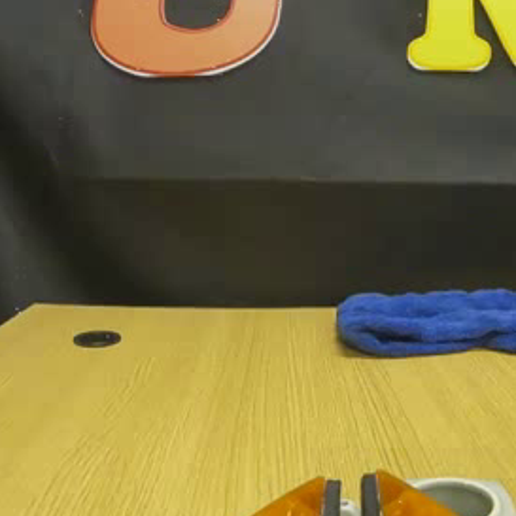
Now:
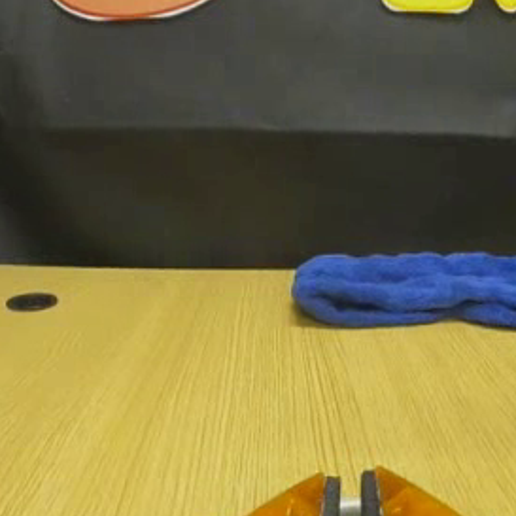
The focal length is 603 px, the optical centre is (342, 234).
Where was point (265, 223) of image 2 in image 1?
[308, 268]
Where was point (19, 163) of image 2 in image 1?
[72, 209]
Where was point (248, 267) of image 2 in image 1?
[294, 306]
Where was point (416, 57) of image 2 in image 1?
[441, 112]
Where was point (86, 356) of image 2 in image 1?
[152, 387]
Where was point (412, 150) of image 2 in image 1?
[439, 197]
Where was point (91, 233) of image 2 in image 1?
[144, 278]
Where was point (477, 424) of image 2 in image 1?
[512, 441]
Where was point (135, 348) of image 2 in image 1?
[204, 380]
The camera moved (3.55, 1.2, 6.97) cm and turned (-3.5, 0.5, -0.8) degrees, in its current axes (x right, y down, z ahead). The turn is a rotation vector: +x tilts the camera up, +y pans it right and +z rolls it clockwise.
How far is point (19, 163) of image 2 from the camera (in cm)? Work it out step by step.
Same point in image 1: (72, 209)
Lens distortion: too large to triangulate
Depth ≈ 67.1 cm
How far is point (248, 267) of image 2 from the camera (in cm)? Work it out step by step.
Same point in image 1: (294, 306)
Lens distortion: too large to triangulate
Depth ≈ 70.1 cm
